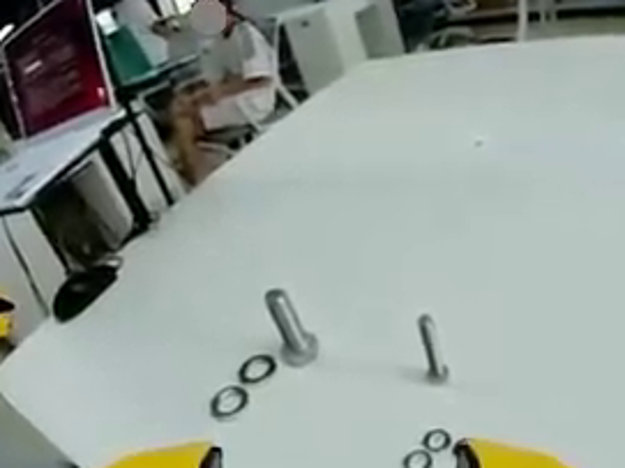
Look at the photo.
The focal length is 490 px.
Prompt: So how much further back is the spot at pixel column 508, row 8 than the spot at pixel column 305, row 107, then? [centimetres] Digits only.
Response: 336.2

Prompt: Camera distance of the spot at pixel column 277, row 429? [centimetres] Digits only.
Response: 35.2

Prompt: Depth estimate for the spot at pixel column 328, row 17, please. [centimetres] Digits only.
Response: 348.0

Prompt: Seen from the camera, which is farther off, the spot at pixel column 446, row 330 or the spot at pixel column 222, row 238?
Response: spot at pixel column 222, row 238

